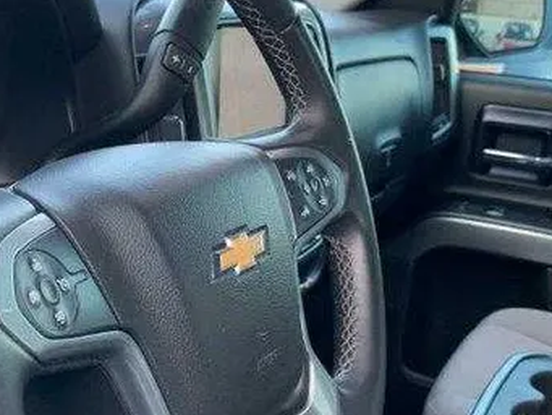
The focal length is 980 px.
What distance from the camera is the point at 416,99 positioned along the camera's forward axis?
2224 millimetres

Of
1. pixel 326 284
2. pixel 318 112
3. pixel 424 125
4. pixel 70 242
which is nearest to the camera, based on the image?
pixel 70 242

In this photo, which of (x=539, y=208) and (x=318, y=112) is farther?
(x=539, y=208)

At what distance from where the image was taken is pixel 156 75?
1189 mm

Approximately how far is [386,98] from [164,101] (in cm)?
94

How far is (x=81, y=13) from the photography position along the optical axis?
116cm

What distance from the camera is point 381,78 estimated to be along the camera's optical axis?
81.1 inches

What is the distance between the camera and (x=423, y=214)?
7.86 feet

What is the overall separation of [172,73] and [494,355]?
0.81 m

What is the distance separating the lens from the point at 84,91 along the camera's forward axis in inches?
47.5

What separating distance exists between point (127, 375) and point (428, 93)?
1676mm

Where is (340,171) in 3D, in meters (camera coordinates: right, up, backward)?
(0.07, 0.04, -1.11)

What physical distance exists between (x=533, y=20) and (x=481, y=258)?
2.01 ft

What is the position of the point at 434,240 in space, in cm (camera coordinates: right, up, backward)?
(37, -8, -233)

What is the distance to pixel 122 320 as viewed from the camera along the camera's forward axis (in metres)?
0.74

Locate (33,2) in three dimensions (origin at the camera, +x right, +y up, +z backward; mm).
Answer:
(-272, 229, -1088)

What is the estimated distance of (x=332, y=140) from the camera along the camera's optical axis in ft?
3.62

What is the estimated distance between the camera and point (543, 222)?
2292 mm

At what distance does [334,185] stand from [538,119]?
1.37 meters

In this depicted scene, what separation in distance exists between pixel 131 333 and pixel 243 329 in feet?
0.49

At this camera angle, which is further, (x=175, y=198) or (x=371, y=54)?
(x=371, y=54)

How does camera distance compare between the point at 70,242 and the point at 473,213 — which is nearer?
the point at 70,242

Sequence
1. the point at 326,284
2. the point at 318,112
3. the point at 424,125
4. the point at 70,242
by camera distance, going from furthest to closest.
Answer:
the point at 424,125 > the point at 326,284 > the point at 318,112 > the point at 70,242
